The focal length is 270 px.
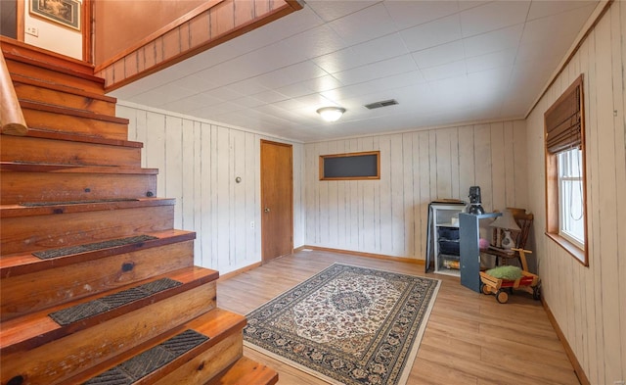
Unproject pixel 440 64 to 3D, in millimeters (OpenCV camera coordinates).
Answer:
(975, -979, 2076)

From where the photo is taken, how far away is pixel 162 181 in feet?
10.9

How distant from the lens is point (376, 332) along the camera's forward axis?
250 centimetres

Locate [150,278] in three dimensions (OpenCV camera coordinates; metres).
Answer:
(-0.87, 0.46, 1.45)

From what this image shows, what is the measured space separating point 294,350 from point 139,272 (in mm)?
1435

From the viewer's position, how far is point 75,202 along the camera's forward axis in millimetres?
1500

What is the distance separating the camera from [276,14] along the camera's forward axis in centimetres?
143

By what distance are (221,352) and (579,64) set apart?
2.80m

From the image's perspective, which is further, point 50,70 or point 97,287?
point 50,70

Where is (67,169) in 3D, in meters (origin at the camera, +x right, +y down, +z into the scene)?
(-1.36, -0.13, 1.51)

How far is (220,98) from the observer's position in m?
2.85

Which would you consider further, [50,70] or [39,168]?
[50,70]

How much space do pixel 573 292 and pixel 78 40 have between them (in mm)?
5041

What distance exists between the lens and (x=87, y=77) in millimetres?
2400

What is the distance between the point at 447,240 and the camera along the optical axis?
4.15m

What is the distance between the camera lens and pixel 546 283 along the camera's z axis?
2.90 m

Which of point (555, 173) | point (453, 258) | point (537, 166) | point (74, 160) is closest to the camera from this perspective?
point (74, 160)

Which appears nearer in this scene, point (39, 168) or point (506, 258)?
point (39, 168)

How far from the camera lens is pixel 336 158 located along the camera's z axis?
552 centimetres

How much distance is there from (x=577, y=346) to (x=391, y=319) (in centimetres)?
137

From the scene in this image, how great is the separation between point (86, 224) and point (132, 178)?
0.45 m

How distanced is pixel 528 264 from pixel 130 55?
517cm

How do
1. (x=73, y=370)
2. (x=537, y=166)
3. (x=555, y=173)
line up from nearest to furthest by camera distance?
(x=73, y=370) < (x=555, y=173) < (x=537, y=166)
